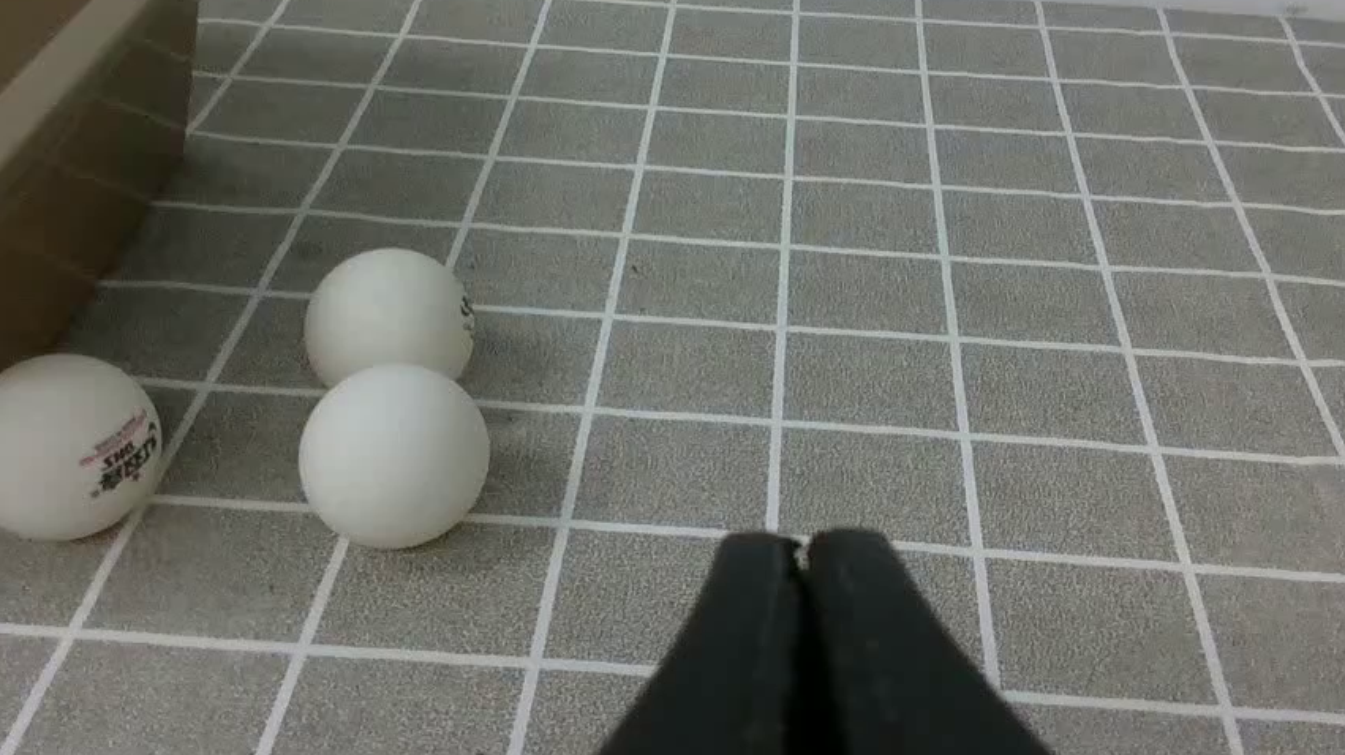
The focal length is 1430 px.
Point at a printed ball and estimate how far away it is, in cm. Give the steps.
Position in the image: (59, 449)
Endpoints: (59, 354), (59, 540)
Size in the image = 540 - 354 = 186 px
Real size ≈ 4.0 cm
Distance = focal length × real size / size in the image = 1430 × 4.0 / 186 = 30.8 cm
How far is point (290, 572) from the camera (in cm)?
32.0
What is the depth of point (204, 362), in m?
0.376
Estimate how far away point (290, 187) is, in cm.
44.4
